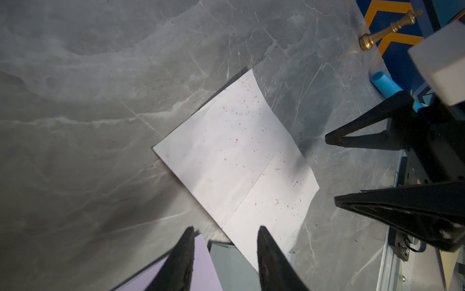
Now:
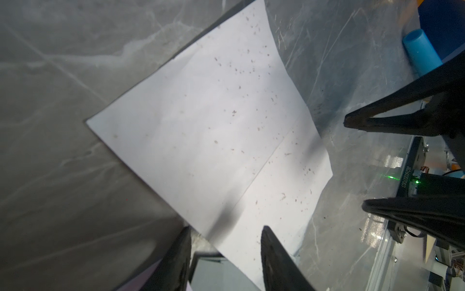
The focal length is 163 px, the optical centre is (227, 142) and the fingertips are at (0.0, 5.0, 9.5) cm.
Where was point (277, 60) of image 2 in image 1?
[265, 104]
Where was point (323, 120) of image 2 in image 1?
[305, 144]
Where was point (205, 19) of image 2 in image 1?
[216, 86]
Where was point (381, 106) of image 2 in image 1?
[349, 128]
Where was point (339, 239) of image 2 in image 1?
[335, 247]
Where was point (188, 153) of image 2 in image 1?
[208, 166]
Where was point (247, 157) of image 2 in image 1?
[247, 170]
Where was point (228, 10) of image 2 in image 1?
[230, 79]
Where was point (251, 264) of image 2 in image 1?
[253, 255]
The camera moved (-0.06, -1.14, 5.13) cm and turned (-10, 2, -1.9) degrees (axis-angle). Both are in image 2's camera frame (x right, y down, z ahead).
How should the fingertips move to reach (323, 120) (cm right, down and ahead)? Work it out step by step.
Same point in image 1: (305, 144)
Lens distortion: small
Without the rotation = (305, 144) rotated by (10, -2, 1.9) degrees = (299, 118)
Shift in x = 299 - 323 = -24 px
Pixels from centre = 299 - 227 = 72 px
Depth = (focal length × move right - pixels from centre × move ahead) / shift = (163 × (-0.06) - 72 × 5.13) / (-24) = (-9.78 - 369.36) / (-24) = -379.14 / (-24) = 15.8 cm
Right of the camera = (x - centre x) × depth / focal length = (323 - 227) × 15.8 / 163 = 9.3 cm
Down from the camera = (y - centre y) × depth / focal length = (120 - 142) × 15.8 / 163 = -2.1 cm
Offset = (right, down, depth) - fingertips = (9.3, -2.1, 15.8) - (0.0, 5.0, 9.5) = (9.3, -7.1, 6.3) cm
Between the fingers? no
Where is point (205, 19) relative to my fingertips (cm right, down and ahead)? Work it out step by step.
Same point in image 1: (216, 86)
Lens distortion: small
Without the rotation = (216, 86) rotated by (10, -2, 1.9) degrees = (212, 51)
Shift in y = 51 - 19 = 32 px
Pixels from centre = 51 - 142 = -91 px
Depth = (focal length × move down - pixels from centre × move ahead) / shift = (163 × (-1.14) - (-91) × 5.13) / 32 = (-185.82 - (-466.83)) / 32 = 281.01 / 32 = 8.8 cm
Right of the camera ≈ -1.2 cm
Down from the camera ≈ -6.2 cm
Offset = (right, down, depth) - fingertips = (-1.2, -6.2, 8.8) - (0.0, 5.0, 9.5) = (-1.2, -11.2, -0.7) cm
Between the fingers? no
